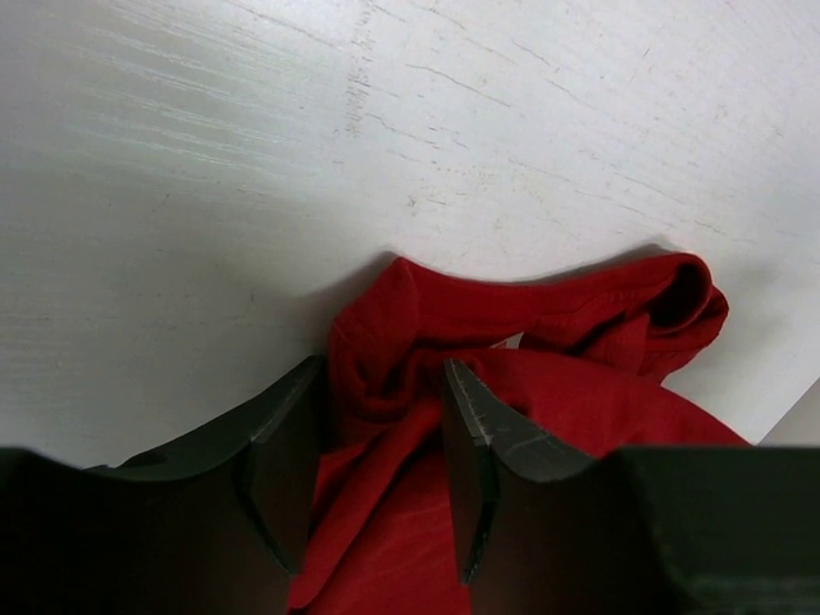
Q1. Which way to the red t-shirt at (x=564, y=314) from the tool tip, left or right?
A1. I'm going with right.

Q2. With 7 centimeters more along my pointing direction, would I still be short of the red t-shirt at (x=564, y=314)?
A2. No.

